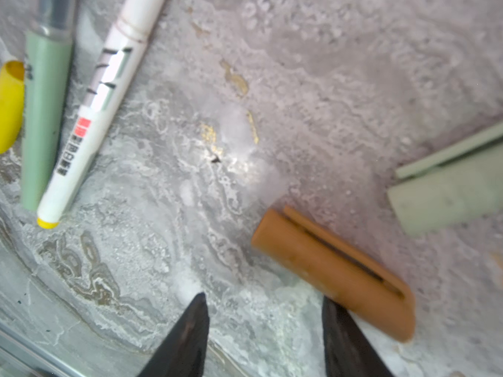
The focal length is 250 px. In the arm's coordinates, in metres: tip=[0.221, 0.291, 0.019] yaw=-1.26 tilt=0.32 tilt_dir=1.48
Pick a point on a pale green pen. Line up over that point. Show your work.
Pale green pen: pixel (49, 36)
Where the gripper would land: (266, 288)
Error right in the picture ≈ -0.069 m
Error up in the picture ≈ 0.088 m
Picture right, in the arm's axes = (cos(yaw), sin(yaw)) = (cos(-1.26), sin(-1.26)) = (0.306, -0.952)
Picture up, in the arm's axes = (-sin(yaw), cos(yaw)) = (0.952, 0.306)
Move = error right · picture right + error up · picture up = -0.069 · (0.306, -0.952) + 0.088 · (0.952, 0.306) = (0.063, 0.093) m
Target = tip + move = (0.221, 0.291) + (0.063, 0.093) = (0.284, 0.384) m
Length of the move = √(0.063² + 0.093²) = 0.112 m
Lined up already (within 0.02 m)? 0.112 ≥ 0.02, so no
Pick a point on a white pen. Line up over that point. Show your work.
White pen: pixel (126, 42)
Where the gripper would land: (266, 288)
Error right in the picture ≈ -0.040 m
Error up in the picture ≈ 0.086 m
Picture right, in the arm's axes = (cos(yaw), sin(yaw)) = (cos(-1.26), sin(-1.26)) = (0.306, -0.952)
Picture up, in the arm's axes = (-sin(yaw), cos(yaw)) = (0.952, 0.306)
Move = error right · picture right + error up · picture up = -0.040 · (0.306, -0.952) + 0.086 · (0.952, 0.306) = (0.070, 0.064) m
Target = tip + move = (0.221, 0.291) + (0.070, 0.064) = (0.291, 0.355) m
Length of the move = √(0.070² + 0.064²) = 0.095 m
Lined up already (within 0.02 m)? 0.095 ≥ 0.02, so no
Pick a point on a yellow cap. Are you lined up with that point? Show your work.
Yellow cap: pixel (2, 118)
Where the gripper would land: (266, 288)
Error right in the picture ≈ -0.106 m
Error up in the picture ≈ 0.062 m
Picture right, in the arm's axes = (cos(yaw), sin(yaw)) = (cos(-1.26), sin(-1.26)) = (0.306, -0.952)
Picture up, in the arm's axes = (-sin(yaw), cos(yaw)) = (0.952, 0.306)
Move = error right · picture right + error up · picture up = -0.106 · (0.306, -0.952) + 0.062 · (0.952, 0.306) = (0.027, 0.120) m
Target = tip + move = (0.221, 0.291) + (0.027, 0.120) = (0.248, 0.411) m
Length of the move = √(0.027² + 0.120²) = 0.123 m
Lined up (within 0.02 m)? 0.123 ≥ 0.02, so no
